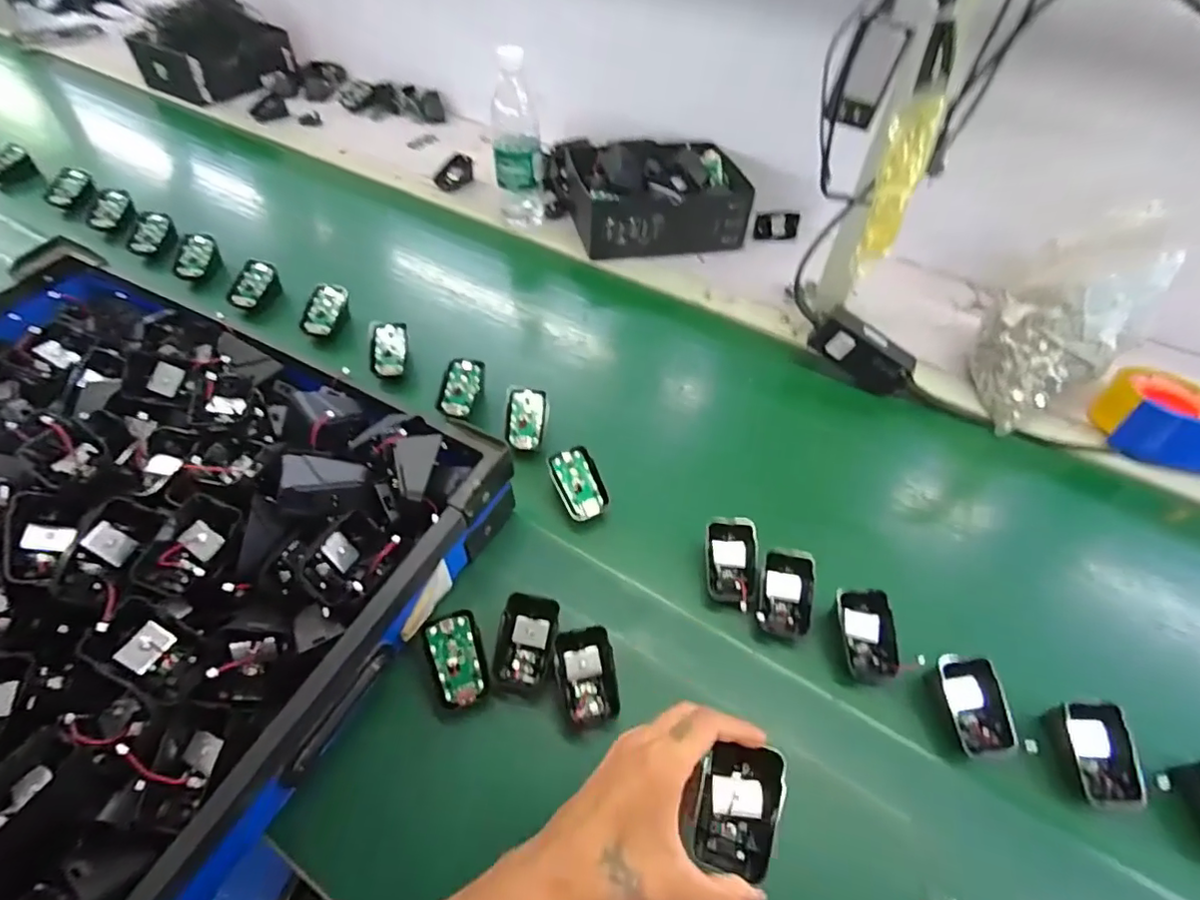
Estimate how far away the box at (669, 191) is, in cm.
85.0
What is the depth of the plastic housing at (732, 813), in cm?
32.5
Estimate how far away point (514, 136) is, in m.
0.762
